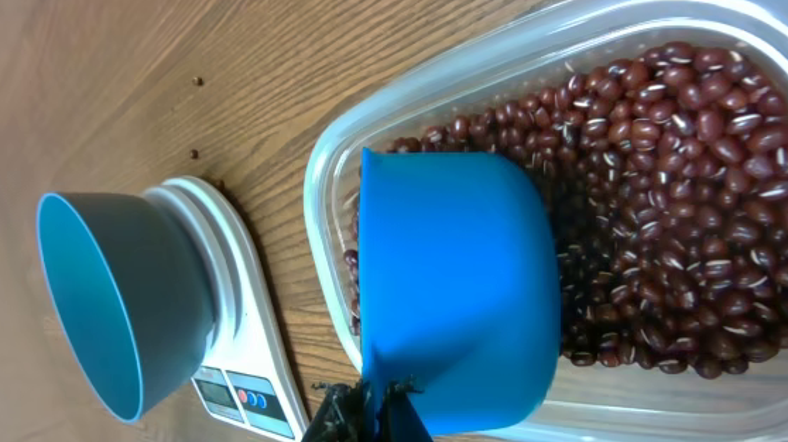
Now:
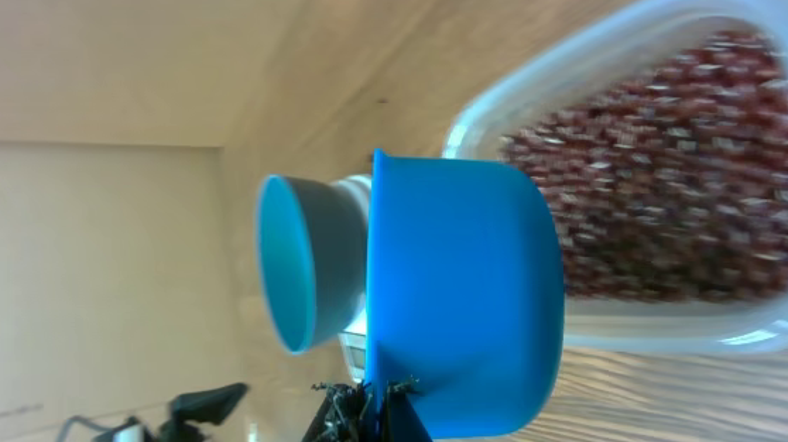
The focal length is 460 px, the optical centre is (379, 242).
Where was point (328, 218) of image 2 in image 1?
[144, 248]
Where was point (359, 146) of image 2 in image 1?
[174, 136]
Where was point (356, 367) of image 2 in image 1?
[209, 401]
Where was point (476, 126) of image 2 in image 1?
[345, 144]
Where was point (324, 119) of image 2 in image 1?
[119, 99]
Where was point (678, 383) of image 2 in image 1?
[585, 412]
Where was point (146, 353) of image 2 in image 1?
out of view
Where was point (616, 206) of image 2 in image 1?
hidden
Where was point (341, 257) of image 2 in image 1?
[170, 298]
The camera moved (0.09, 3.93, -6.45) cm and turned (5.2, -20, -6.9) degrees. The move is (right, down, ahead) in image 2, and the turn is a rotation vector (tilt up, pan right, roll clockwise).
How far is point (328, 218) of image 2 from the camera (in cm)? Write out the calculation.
Match in image 1: (144, 248)
Lens distortion: small
Corrected for the turn = (144, 248) rotated by (-5.2, 20, 6.9) degrees = (320, 271)
Disparity in y = 271 - 218 = 53 px
Pixels from centre = 271 - 242 = 29 px
Depth = (focal length * move down - pixels from centre * move ahead) / disparity = (460 * 3.93 - 29 * (-6.45)) / 53 = (1807.8 - (-187.05)) / 53 = 1994.85 / 53 = 37.6 cm
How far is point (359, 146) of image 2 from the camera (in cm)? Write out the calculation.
Match in image 1: (174, 136)
Lens distortion: small
Corrected for the turn = (174, 136) rotated by (-5.2, 20, 6.9) degrees = (358, 174)
Disparity in y = 174 - 146 = 28 px
Pixels from centre = 174 - 242 = -68 px
Depth = (focal length * move down - pixels from centre * move ahead) / disparity = (460 * 3.93 - (-68) * (-6.45)) / 28 = (1807.8 - 438.6) / 28 = 1369.2 / 28 = 48.9 cm
